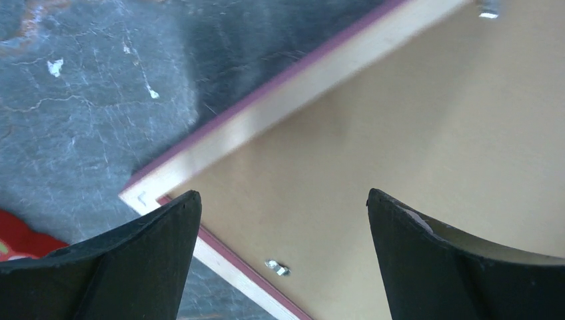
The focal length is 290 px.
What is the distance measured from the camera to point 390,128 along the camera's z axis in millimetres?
178

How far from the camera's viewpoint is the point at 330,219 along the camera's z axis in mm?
216

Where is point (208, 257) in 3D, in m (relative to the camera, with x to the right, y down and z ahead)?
(-0.057, 0.069, 0.206)

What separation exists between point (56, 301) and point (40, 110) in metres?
0.148

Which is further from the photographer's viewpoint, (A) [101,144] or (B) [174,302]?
(A) [101,144]

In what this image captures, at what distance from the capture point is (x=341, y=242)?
0.229 metres

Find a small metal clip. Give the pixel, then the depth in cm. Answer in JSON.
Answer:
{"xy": [276, 268], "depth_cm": 24.1}

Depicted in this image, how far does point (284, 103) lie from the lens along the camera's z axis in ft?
0.476

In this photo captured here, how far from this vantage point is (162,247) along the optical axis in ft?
0.337

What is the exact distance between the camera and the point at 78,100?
0.157 m

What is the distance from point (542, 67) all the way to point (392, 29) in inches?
4.15

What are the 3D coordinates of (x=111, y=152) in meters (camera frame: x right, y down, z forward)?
(-0.107, -0.005, 0.175)

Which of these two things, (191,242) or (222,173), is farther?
(222,173)

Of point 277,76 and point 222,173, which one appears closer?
point 277,76

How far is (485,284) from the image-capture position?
0.061 metres

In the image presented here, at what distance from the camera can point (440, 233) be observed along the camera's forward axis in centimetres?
8.9

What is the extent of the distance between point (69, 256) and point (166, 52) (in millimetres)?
112

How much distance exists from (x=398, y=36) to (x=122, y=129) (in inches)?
6.19
